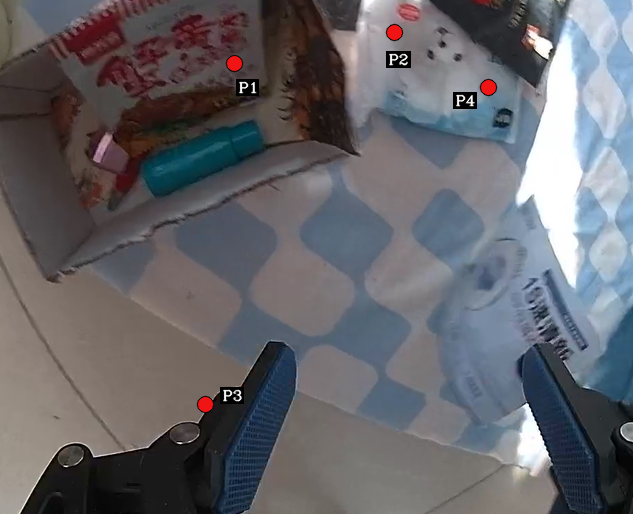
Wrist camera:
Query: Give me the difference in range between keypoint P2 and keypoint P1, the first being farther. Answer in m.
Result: approx. 0.035 m
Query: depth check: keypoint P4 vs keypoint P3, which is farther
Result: keypoint P3
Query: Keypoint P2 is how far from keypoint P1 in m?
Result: approx. 0.095 m
